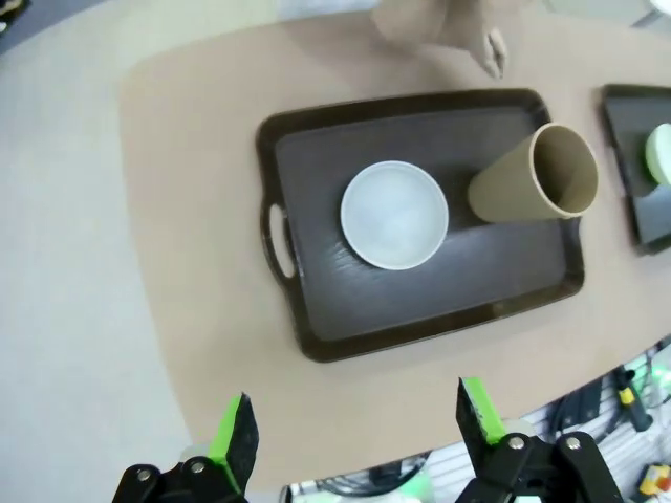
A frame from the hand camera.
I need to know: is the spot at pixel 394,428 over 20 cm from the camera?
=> yes
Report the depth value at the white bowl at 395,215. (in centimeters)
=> 42.9
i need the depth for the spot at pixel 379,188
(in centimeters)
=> 42.9
